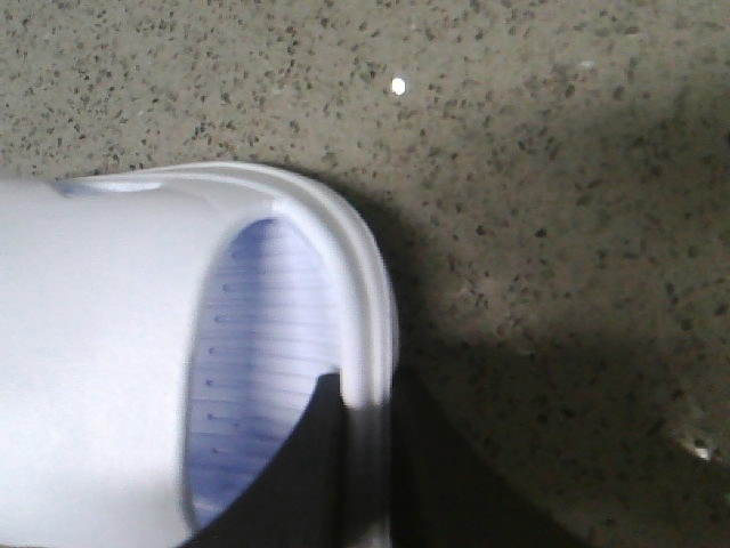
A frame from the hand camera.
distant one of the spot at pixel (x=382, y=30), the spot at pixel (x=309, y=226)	The spot at pixel (x=382, y=30).
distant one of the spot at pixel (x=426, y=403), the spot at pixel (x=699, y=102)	The spot at pixel (x=699, y=102).
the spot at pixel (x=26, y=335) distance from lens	14 centimeters.
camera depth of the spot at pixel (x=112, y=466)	12 centimeters.
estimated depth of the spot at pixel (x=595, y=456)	12 centimeters.
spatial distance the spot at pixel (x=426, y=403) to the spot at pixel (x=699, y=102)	9 centimeters.
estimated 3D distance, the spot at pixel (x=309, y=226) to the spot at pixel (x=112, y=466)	7 centimeters.
